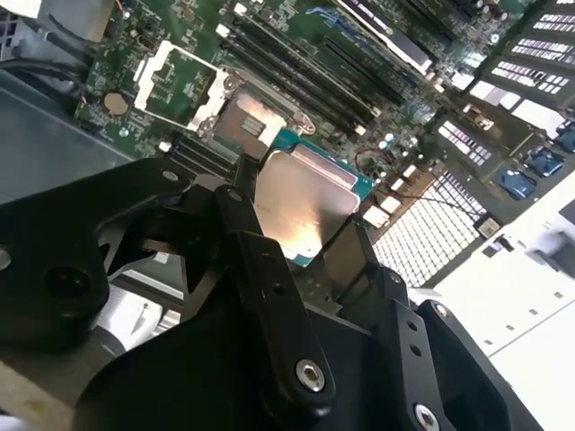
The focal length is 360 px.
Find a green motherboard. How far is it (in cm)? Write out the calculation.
Location: (318, 69)
Edge pixels: (87, 81), (449, 81)
Span in the image = 449 - 87 = 362 px
Physical span ≈ 32.2 cm
Depth = focal length × physical span / span in the image = 360 × 32.2 / 362 = 32.0 cm
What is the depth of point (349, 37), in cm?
29.4
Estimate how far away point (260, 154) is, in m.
0.347
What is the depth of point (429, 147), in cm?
34.0
